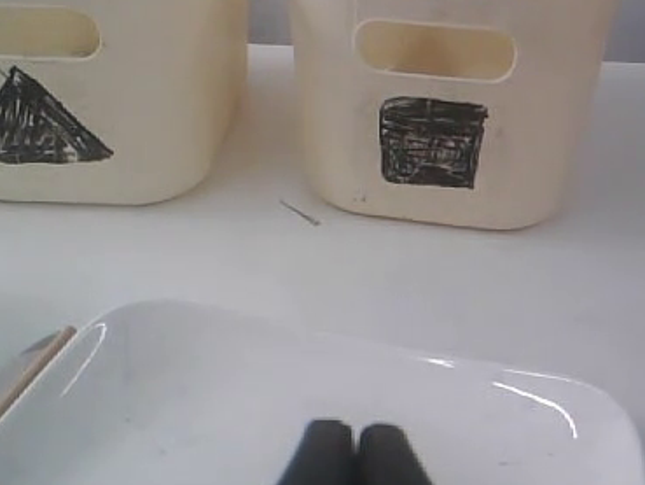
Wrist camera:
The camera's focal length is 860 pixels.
Question: What distance separates the spot at (366, 452) from the camera?
[A] 6.3 cm
[B] 10.9 cm
Answer: B

Question: Between the spot at (112, 302) and the spot at (226, 2), how far is it?
[A] 20.8 cm
[B] 10.8 cm
[C] 40.4 cm
Answer: A

Question: What depth does the camera see the spot at (112, 302) at?
[A] 47.2 cm
[B] 316.3 cm
[C] 89.0 cm
[D] 167.8 cm
Answer: A

Question: Tell me the distance from the viewpoint to the spot at (81, 224).
[A] 272.4 cm
[B] 53.9 cm
[C] 92.5 cm
[D] 158.7 cm
Answer: B

Question: Work out whether the spot at (226, 2) or the spot at (175, 291) is the more distant one.
[A] the spot at (175, 291)
[B] the spot at (226, 2)
Answer: B

Question: In this picture, how far from the camera is the spot at (124, 42)?
[A] 67.9 cm
[B] 47.1 cm
Answer: B

